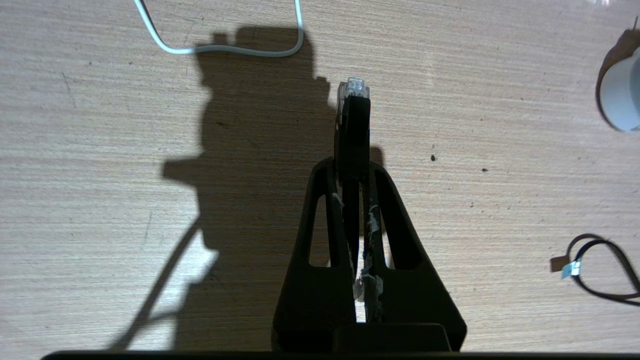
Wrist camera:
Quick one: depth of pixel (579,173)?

Approx. 0.252 metres

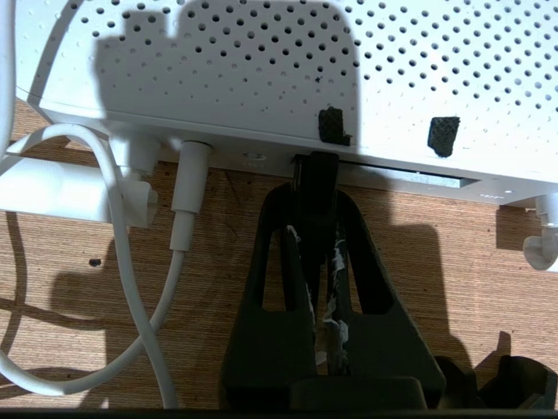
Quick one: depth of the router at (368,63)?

Approx. 0.102 metres

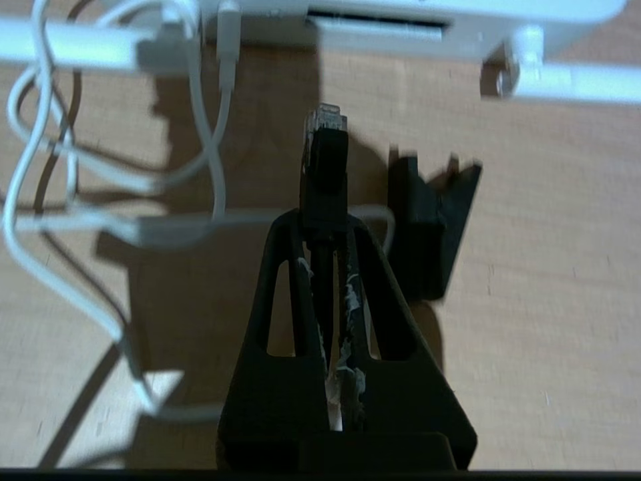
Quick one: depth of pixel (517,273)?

Approx. 0.198 metres

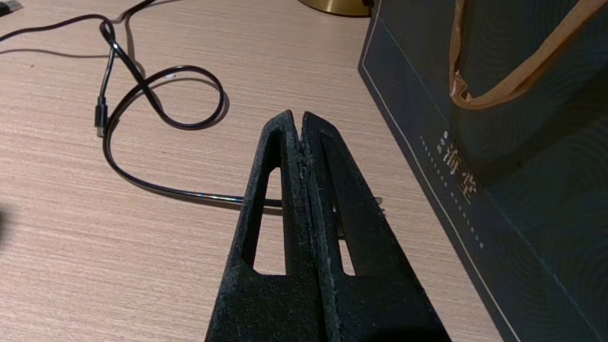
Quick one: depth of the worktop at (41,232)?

Approx. 0.269 metres

